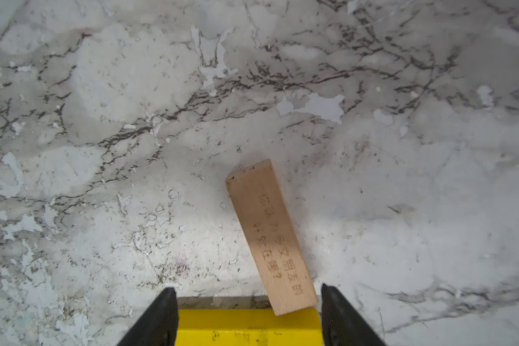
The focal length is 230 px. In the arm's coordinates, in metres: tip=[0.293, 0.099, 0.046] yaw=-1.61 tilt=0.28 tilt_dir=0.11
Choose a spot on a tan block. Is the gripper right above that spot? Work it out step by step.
Tan block: at (273, 237)
Where the gripper would land: (248, 248)
Offset right in the picture: about 0.013 m
Offset up in the picture: about 0.015 m
Picture right, in the arm's axes = (cos(yaw), sin(yaw)) = (cos(-1.61), sin(-1.61)) = (-0.039, -0.999)
Picture up, in the arm's axes = (-sin(yaw), cos(yaw)) = (0.999, -0.039)
Move = offset right * picture right + offset up * picture up = 0.013 * (-0.039, -0.999) + 0.015 * (0.999, -0.039) = (0.014, -0.014) m
Target = tip + move = (0.293, 0.099) + (0.014, -0.014) = (0.307, 0.085) m
Length of the move = sqrt(0.014^2 + (-0.014)^2) = 0.01980 m
Lined up (within 0.02 m)? 0.01980 < 0.02, so yes
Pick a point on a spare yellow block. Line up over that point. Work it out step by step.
Spare yellow block: at (247, 342)
Where the gripper would land: (248, 248)
Offset right in the picture: about 0.001 m
Offset up in the picture: about -0.046 m
Picture right, in the arm's axes = (cos(yaw), sin(yaw)) = (cos(-1.61), sin(-1.61)) = (-0.039, -0.999)
Picture up, in the arm's axes = (-sin(yaw), cos(yaw)) = (0.999, -0.039)
Move = offset right * picture right + offset up * picture up = 0.001 * (-0.039, -0.999) + (-0.046) * (0.999, -0.039) = (-0.046, 0.001) m
Target = tip + move = (0.293, 0.099) + (-0.046, 0.001) = (0.247, 0.100) m
Length of the move = sqrt((-0.046)^2 + 0.001^2) = 0.046 m
Lined up before the move (within 0.02 m)? 0.046 >= 0.02, so no
